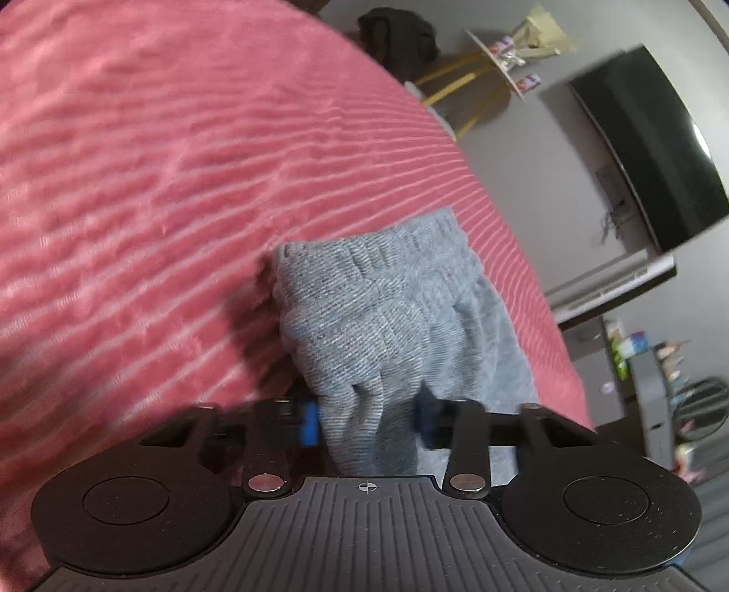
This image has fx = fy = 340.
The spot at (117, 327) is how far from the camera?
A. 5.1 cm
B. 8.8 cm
B. 8.8 cm
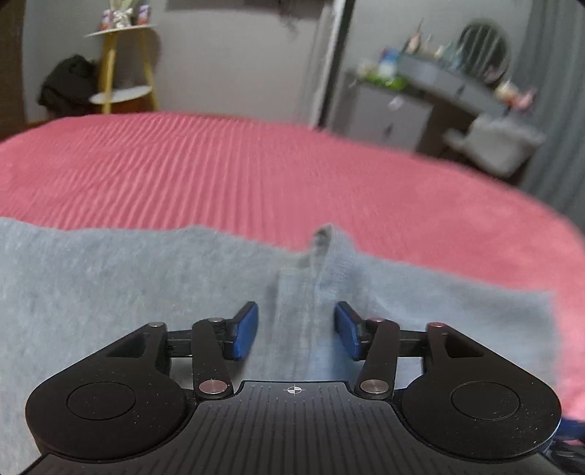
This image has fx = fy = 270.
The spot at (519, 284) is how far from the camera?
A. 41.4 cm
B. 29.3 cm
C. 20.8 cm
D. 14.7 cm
B. 29.3 cm
